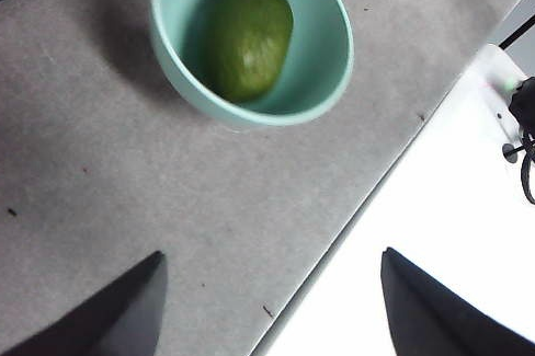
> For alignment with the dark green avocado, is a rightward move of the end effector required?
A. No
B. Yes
A. No
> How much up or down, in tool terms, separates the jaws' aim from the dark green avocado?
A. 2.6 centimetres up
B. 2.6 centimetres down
A. 2.6 centimetres up
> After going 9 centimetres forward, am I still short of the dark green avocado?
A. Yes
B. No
A. Yes
